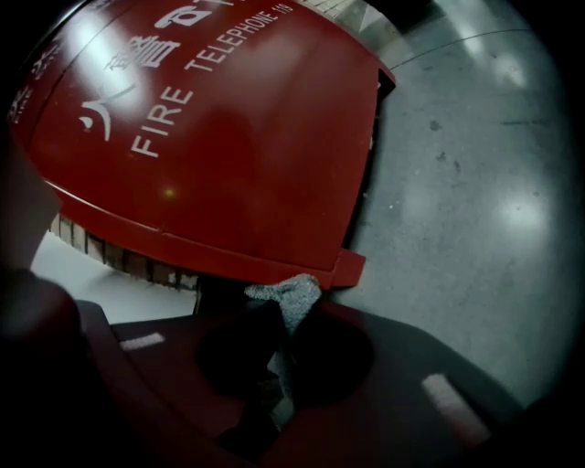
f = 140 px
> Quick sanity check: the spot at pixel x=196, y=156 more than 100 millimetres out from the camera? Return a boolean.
false
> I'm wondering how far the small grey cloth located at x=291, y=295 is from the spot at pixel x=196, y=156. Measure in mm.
107 millimetres
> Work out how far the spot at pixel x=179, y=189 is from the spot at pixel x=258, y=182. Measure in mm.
44 millimetres
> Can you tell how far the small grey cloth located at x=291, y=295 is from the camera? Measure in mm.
94 millimetres
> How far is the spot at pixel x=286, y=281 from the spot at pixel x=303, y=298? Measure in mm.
18 millimetres
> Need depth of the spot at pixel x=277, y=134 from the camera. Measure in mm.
77 millimetres
